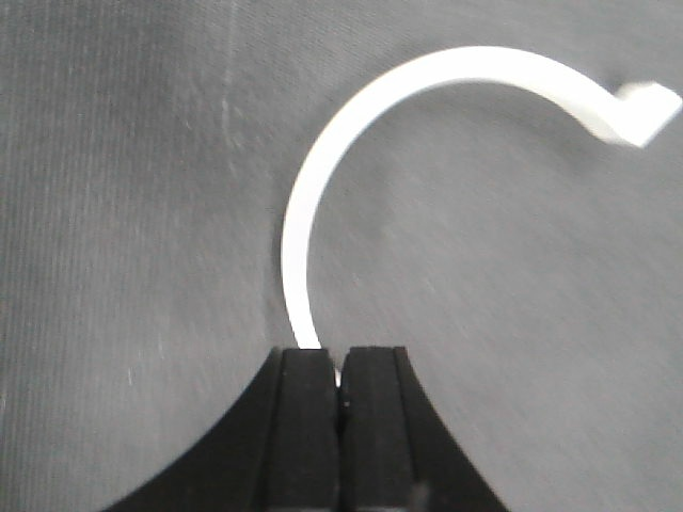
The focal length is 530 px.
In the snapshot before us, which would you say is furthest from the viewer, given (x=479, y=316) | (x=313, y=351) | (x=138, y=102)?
(x=479, y=316)

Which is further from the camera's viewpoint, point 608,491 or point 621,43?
point 608,491

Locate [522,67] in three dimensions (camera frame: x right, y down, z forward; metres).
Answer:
(0.075, -0.064, 0.207)

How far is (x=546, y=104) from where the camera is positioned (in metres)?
0.223

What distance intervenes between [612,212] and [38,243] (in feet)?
0.790

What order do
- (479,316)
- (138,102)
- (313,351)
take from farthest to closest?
1. (479,316)
2. (138,102)
3. (313,351)

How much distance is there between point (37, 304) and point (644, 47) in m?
0.274

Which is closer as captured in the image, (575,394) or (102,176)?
(102,176)

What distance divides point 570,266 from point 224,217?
151 millimetres

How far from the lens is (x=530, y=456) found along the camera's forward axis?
24.2 cm

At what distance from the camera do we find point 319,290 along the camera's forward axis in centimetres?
22.4

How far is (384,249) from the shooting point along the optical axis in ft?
0.736

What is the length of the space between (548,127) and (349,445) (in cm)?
18.7

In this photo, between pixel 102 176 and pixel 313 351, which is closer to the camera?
pixel 313 351

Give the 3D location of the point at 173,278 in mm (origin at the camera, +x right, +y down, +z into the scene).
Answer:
(-65, 19, 219)

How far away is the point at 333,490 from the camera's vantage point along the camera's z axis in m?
0.072

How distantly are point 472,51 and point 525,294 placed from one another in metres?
0.106

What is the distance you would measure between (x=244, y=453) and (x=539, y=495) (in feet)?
0.722

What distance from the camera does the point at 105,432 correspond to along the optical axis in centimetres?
22.4

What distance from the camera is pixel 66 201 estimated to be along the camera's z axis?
0.696 ft

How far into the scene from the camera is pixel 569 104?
0.706ft

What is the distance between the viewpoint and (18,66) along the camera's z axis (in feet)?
0.674

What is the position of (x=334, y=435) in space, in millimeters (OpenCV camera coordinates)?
(1, 32, 83)
